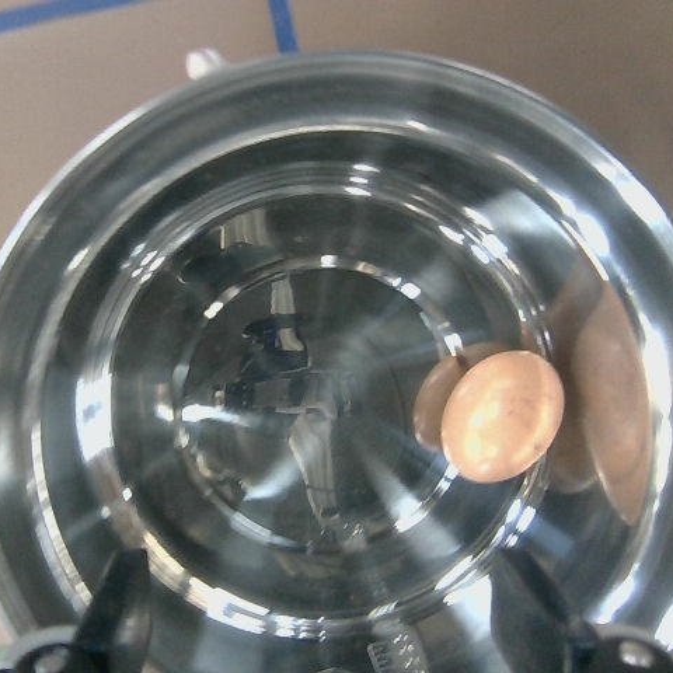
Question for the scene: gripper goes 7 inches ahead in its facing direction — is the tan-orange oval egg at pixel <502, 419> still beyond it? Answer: Nope.
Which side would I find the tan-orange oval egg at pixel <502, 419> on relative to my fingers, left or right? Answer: Hmm, right.
